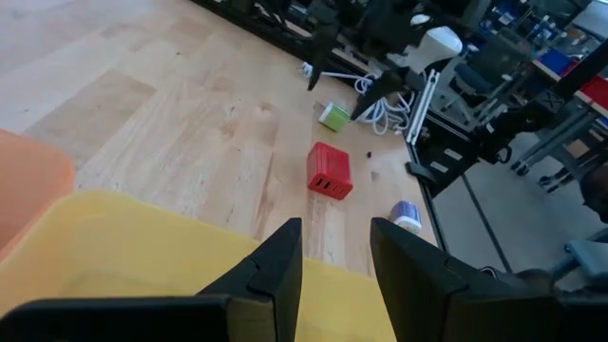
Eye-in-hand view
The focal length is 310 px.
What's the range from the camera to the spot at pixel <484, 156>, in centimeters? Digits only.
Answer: 69.5
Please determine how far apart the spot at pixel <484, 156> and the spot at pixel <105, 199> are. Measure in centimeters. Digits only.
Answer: 74.3
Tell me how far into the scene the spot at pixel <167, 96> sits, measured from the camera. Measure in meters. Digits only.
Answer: 0.330
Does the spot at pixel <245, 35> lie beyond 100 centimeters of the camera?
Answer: Nope
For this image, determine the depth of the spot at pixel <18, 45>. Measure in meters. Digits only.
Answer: 0.282
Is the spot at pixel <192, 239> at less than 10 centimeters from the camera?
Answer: Nope
